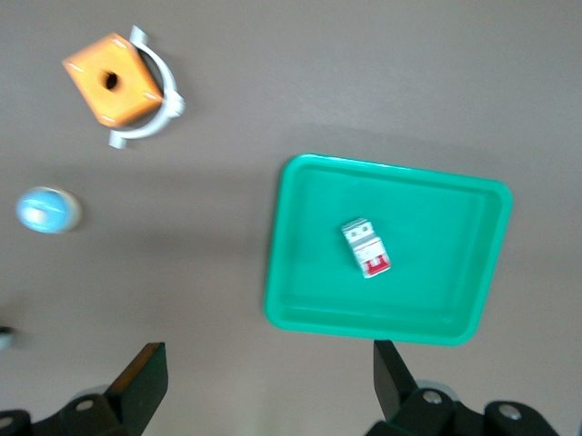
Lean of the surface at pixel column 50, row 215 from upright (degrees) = 66
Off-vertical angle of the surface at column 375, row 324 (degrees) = 37
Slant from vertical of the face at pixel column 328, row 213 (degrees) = 90
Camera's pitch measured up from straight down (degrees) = 14
